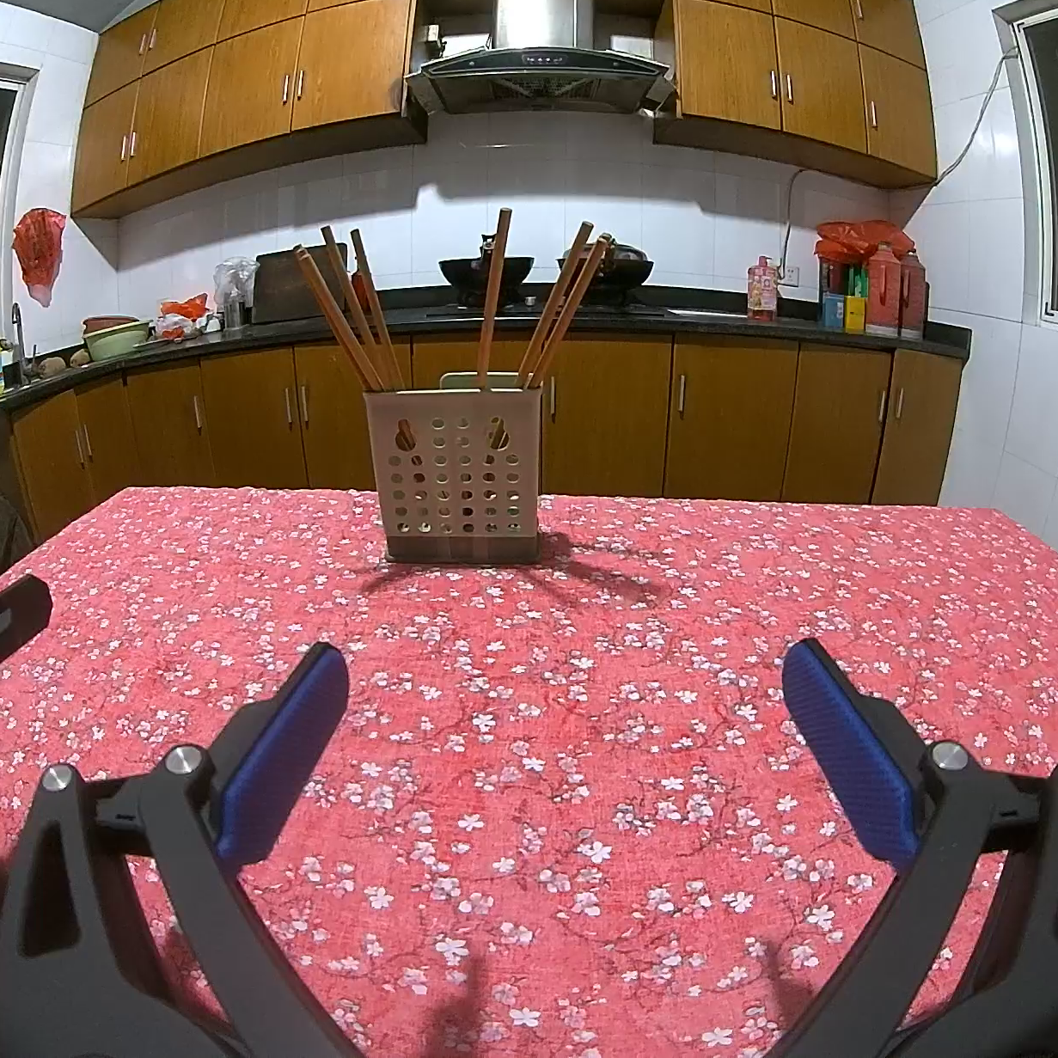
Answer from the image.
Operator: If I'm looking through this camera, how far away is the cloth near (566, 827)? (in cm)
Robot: About 20.5 cm.
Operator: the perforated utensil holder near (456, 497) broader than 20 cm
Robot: No.
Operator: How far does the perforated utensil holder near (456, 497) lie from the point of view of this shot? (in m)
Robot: About 0.406 m.
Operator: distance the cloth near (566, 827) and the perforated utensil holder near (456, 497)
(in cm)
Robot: About 26.5 cm.
